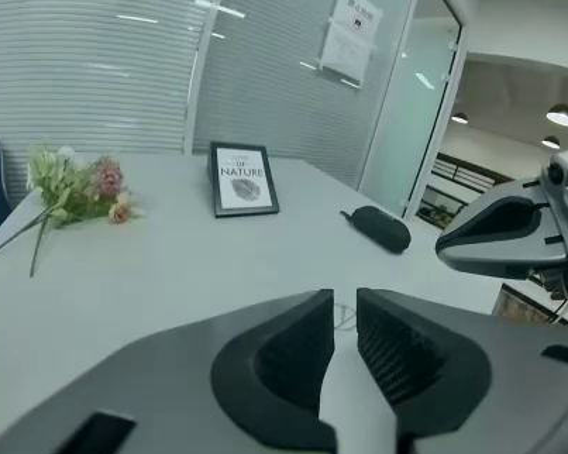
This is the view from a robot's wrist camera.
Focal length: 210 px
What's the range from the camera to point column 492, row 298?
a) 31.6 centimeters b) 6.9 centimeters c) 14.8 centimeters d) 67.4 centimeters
a
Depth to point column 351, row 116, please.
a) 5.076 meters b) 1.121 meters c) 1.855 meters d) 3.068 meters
b
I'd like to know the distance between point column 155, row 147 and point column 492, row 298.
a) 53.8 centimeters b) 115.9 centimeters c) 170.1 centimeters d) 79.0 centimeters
b
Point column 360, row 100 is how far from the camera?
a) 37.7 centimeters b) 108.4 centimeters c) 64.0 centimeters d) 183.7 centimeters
b
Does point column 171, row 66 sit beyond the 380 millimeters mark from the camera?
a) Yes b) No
a
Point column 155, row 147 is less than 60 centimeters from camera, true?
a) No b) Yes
a
